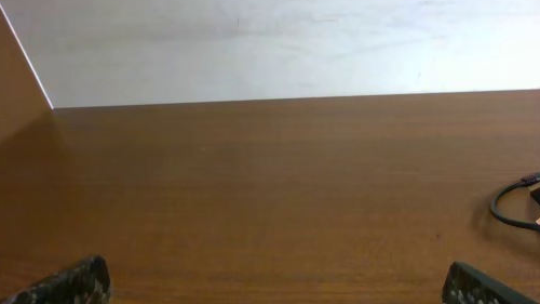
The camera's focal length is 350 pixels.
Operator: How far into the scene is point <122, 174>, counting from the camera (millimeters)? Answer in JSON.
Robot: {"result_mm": 483}
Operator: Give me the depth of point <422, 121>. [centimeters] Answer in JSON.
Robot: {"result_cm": 51.2}
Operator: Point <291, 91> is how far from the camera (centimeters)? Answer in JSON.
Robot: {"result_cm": 63.5}
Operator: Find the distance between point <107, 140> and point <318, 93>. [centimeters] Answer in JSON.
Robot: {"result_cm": 36.4}
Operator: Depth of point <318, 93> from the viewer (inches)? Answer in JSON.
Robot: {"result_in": 24.8}
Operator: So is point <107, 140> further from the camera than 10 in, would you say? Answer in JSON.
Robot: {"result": true}
